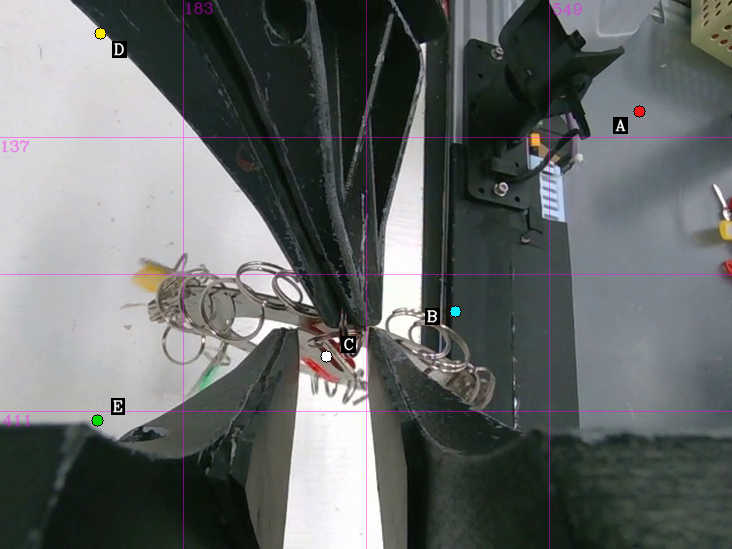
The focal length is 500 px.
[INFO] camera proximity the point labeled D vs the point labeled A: the point labeled D
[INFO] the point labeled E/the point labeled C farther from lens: the point labeled E
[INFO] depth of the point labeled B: 447 millimeters
